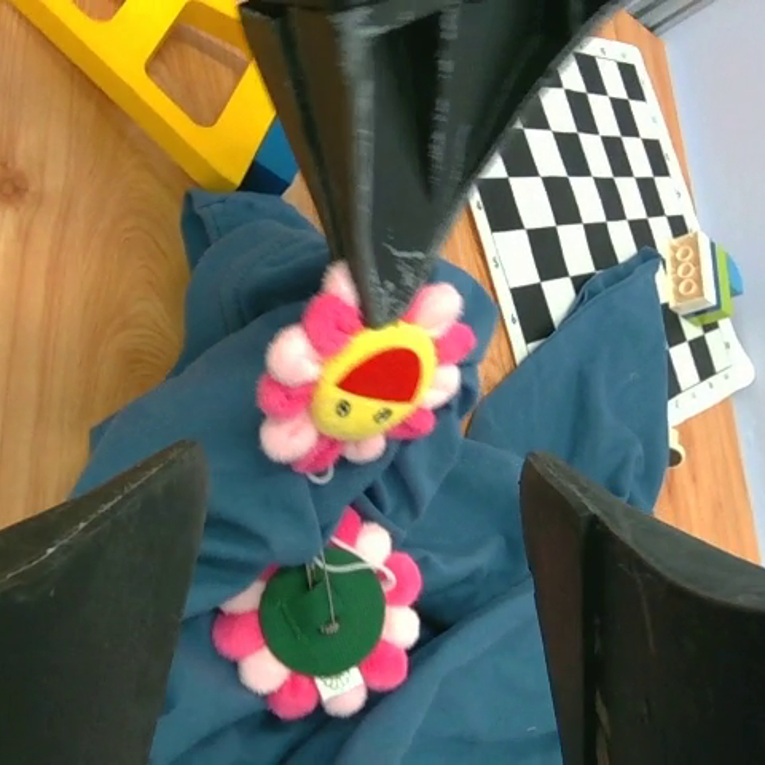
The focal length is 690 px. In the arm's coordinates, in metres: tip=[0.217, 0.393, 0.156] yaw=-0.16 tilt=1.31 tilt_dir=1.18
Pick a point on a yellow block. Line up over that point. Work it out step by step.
Yellow block: pixel (110, 47)
Going straight down, the gripper lands at: (229, 497)
Error right in the image ≈ -0.040 m
Error up in the image ≈ 0.177 m
Image right, in the arm's axes = (cos(yaw), sin(yaw)) = (cos(-0.16), sin(-0.16)) = (0.987, -0.159)
Image up, in the arm's axes = (-sin(yaw), cos(yaw)) = (0.159, 0.987)
Move = error right × image right + error up × image up = -0.040 × (0.987, -0.159) + 0.177 × (0.159, 0.987) = (-0.011, 0.181) m
New position = tip + move = (0.217, 0.393) + (-0.011, 0.181) = (0.206, 0.574) m
Length of the move = √((-0.011)² + 0.181²) = 0.181 m
Lined up before the move (within 0.02 m)? 0.181 ≥ 0.02, so no
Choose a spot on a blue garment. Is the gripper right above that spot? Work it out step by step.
Blue garment: pixel (576, 407)
Going straight down, the gripper lands at: (229, 497)
Error right in the image ≈ 0.268 m
Error up in the image ≈ 0.096 m
Image right, in the arm's axes = (cos(yaw), sin(yaw)) = (cos(-0.16), sin(-0.16)) = (0.987, -0.159)
Image up, in the arm's axes = (-sin(yaw), cos(yaw)) = (0.159, 0.987)
Move = error right × image right + error up × image up = 0.268 × (0.987, -0.159) + 0.096 × (0.159, 0.987) = (0.280, 0.052) m
New position = tip + move = (0.217, 0.393) + (0.280, 0.052) = (0.497, 0.445) m
Length of the move = √(0.280² + 0.052²) = 0.285 m
Lined up (within 0.02 m)? 0.285 ≥ 0.02, so no
